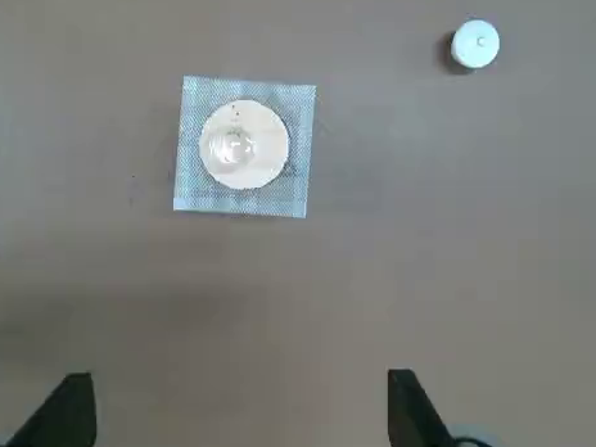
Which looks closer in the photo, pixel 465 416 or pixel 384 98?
pixel 384 98

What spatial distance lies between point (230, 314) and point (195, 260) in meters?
0.079

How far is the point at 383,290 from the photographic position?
616mm

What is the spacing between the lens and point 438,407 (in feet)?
2.085

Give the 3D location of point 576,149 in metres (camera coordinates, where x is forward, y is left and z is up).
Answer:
(0.607, -0.333, 0.089)

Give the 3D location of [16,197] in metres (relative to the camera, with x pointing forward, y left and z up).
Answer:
(0.581, 0.341, 0.032)

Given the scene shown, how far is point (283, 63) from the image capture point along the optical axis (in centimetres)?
57.9

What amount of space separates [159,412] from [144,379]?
47mm

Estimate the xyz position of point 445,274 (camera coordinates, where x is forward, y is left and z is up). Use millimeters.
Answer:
(617, -178, -61)

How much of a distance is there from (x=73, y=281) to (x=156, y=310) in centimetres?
10.6

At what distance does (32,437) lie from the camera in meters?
0.107

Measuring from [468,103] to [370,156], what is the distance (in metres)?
0.131

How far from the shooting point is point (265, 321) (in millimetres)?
613

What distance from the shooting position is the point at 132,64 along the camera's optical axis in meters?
0.570

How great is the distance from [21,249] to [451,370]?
54.8 centimetres

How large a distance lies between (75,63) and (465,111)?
0.467 m

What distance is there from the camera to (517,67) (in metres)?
0.592

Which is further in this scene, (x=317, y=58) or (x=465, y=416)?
(x=465, y=416)

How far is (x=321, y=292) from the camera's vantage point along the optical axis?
2.009 feet

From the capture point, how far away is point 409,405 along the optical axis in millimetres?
123
